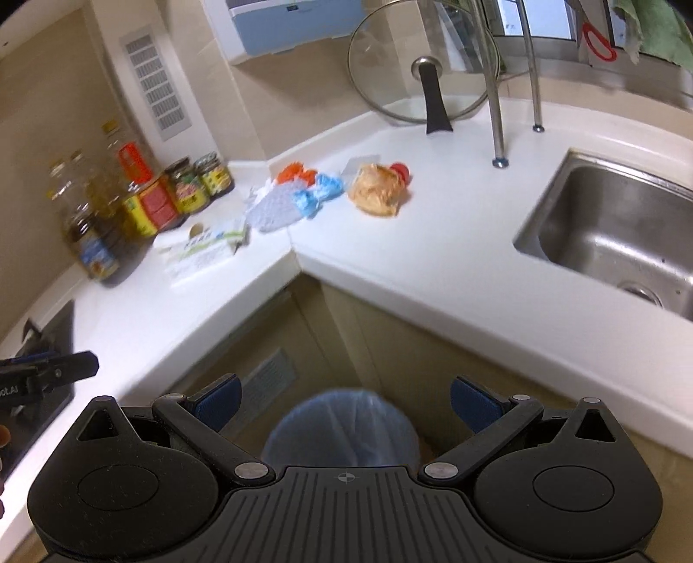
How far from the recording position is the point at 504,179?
40.4 centimetres

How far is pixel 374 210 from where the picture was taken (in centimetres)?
39.7

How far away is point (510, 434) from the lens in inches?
2.63

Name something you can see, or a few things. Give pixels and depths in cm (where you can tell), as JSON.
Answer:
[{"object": "trash bin", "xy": [342, 427], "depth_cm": 54.2}, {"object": "tan wrapper", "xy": [376, 191], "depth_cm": 39.1}, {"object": "foam net", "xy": [277, 208]}]

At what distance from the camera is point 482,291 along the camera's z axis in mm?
271

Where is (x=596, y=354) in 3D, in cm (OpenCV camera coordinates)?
(19.4, 4.2, 19.0)

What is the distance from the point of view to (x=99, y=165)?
0.515 meters

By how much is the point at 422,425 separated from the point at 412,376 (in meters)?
0.171

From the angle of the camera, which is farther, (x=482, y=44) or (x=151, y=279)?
(x=151, y=279)

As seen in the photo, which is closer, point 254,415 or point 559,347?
point 559,347

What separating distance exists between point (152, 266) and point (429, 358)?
504mm

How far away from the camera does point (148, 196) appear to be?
0.553 metres

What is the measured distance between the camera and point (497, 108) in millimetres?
372

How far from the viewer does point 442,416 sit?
466mm

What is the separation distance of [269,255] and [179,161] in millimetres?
400

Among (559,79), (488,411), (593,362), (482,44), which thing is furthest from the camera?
(559,79)

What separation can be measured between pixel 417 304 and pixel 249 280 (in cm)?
20.9

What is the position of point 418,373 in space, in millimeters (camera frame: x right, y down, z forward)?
(105, 103, 435)
